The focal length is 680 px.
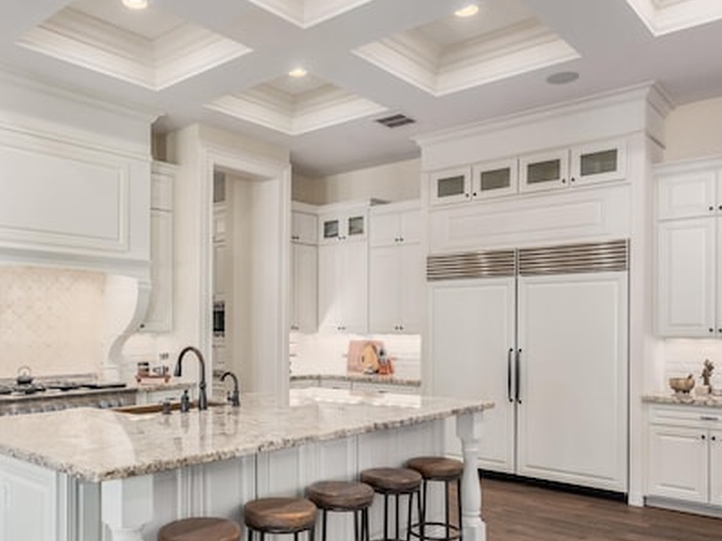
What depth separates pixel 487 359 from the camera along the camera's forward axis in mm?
6070

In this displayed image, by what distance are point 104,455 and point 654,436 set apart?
4274 millimetres

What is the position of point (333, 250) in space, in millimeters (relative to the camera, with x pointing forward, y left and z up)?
(7702, 313, 219)

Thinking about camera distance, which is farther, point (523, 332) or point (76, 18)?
point (523, 332)

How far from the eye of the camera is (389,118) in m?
6.12

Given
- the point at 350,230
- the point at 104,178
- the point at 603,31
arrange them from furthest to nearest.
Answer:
the point at 350,230
the point at 104,178
the point at 603,31

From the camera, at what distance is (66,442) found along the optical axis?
2.56 m

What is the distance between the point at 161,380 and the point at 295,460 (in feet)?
9.43

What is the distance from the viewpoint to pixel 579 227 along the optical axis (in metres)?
5.64

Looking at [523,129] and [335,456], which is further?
[523,129]

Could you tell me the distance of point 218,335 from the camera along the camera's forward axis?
723cm

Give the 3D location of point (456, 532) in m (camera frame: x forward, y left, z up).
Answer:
(4.26, -0.60, -1.65)

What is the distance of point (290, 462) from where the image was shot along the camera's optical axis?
10.8 feet

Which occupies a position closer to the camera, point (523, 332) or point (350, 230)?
point (523, 332)

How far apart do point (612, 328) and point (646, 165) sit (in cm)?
128

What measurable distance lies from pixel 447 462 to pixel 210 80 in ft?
10.6

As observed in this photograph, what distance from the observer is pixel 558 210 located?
5773 millimetres

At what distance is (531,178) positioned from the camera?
5.94 m

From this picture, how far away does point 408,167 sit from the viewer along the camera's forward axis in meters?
7.62

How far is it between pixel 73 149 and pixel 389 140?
2998mm

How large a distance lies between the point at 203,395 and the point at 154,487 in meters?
0.80

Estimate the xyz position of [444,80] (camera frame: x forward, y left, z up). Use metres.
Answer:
(5.44, -0.64, 1.48)

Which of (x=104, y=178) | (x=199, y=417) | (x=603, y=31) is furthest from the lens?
(x=104, y=178)
